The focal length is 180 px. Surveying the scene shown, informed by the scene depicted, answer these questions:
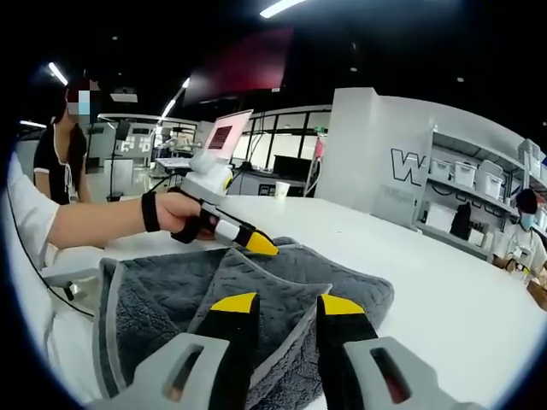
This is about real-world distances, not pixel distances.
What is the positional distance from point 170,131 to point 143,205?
5917 mm

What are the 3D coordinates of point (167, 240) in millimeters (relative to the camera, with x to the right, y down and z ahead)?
(-212, 49, 280)

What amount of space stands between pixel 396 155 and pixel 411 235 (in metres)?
2.067

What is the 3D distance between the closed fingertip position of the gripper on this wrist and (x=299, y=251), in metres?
0.185

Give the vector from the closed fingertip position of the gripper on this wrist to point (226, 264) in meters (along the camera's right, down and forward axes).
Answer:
(-0.083, 0.009, 0.088)

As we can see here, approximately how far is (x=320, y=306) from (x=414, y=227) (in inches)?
75.77

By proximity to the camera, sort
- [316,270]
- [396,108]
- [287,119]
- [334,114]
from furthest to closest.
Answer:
1. [287,119]
2. [334,114]
3. [396,108]
4. [316,270]

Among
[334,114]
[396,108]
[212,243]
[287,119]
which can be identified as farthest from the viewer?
[287,119]

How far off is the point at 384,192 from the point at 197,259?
2.521m

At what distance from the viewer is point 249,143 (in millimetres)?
4841

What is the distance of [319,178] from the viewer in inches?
112.82

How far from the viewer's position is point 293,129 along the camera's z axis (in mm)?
3991

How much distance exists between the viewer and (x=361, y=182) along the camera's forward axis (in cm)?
242.2

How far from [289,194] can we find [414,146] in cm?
212.8

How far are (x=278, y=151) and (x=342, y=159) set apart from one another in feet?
7.078

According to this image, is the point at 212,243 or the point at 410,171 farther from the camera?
the point at 410,171

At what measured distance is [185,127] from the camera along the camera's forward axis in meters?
4.551

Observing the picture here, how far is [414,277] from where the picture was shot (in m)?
0.308

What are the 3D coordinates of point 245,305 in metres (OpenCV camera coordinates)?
(-0.020, 0.050, 0.089)

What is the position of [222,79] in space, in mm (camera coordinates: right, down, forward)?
(-258, -578, 585)

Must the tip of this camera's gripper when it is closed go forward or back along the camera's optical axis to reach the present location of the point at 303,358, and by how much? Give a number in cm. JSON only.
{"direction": "back", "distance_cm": 2.0}

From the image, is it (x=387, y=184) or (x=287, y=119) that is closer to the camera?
(x=387, y=184)

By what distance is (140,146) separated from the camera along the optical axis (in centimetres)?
402.3

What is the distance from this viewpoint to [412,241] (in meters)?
0.613

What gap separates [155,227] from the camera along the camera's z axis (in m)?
0.223

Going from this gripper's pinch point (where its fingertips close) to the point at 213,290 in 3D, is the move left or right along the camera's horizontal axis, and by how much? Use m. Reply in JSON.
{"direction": "left", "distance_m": 0.077}

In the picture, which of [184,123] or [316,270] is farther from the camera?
[184,123]
